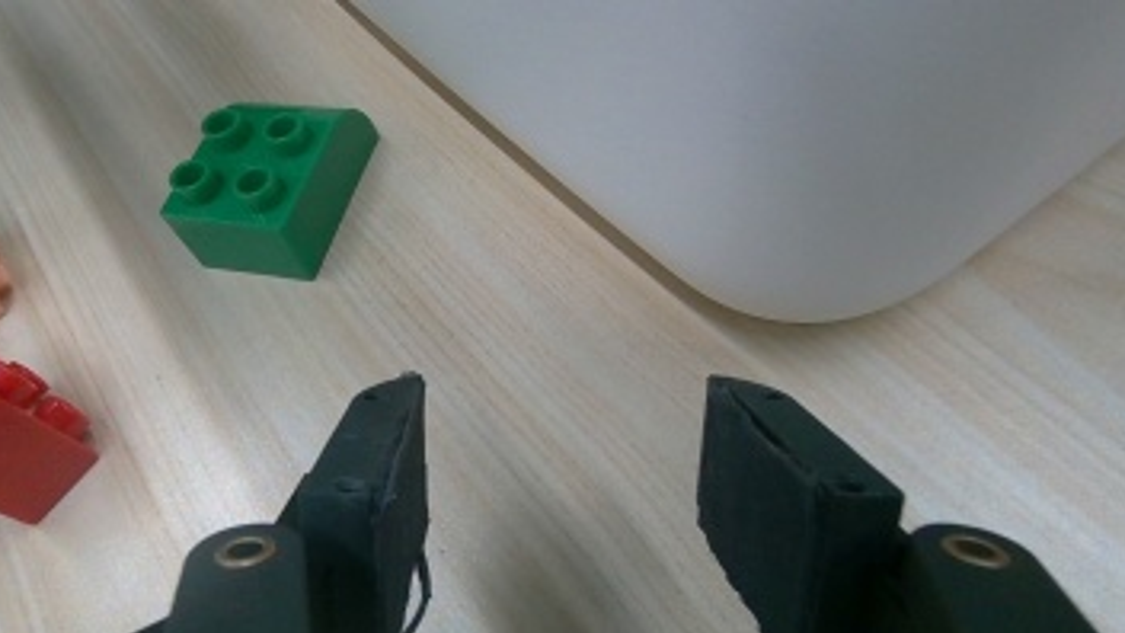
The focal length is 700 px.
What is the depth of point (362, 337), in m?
0.153
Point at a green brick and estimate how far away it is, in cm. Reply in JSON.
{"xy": [263, 187], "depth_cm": 15.5}
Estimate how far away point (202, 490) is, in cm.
14.1
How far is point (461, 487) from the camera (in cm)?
13.4
